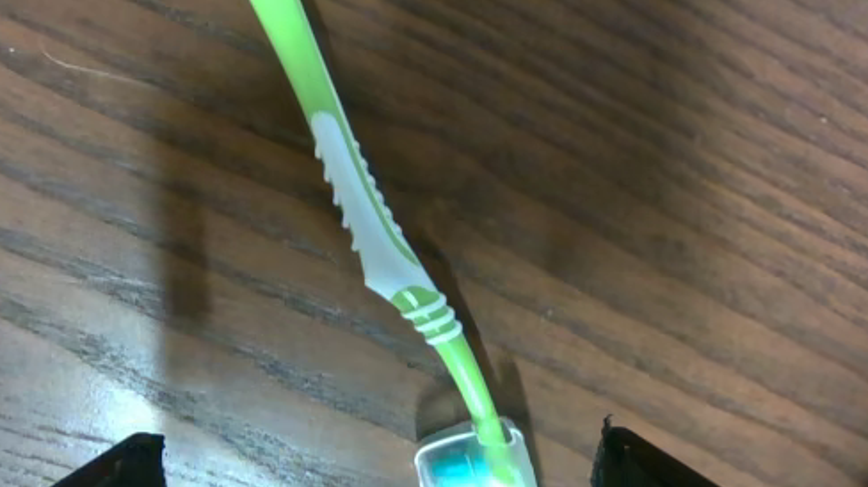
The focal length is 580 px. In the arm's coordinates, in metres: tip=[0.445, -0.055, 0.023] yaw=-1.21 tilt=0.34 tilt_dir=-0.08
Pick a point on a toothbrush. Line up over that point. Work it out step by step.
Toothbrush: pixel (397, 279)
Spot straight below the gripper: (343, 390)
Gap right in the picture: about 0.011 m
Gap up in the picture: about 0.026 m
Picture right, in the arm's axes = (cos(yaw), sin(yaw)) = (cos(-1.21), sin(-1.21)) = (0.353, -0.936)
Picture up, in the arm's axes = (-sin(yaw), cos(yaw)) = (0.936, 0.353)
Move = gap right * picture right + gap up * picture up = 0.011 * (0.353, -0.936) + 0.026 * (0.936, 0.353) = (0.028, -0.001) m
Target = tip + move = (0.445, -0.055) + (0.028, -0.001) = (0.473, -0.056) m
Distance to move = sqrt(0.028^2 + (-0.001)^2) = 0.028 m
Lined up to begin with (within 0.02 m)? 0.028 >= 0.02, so no
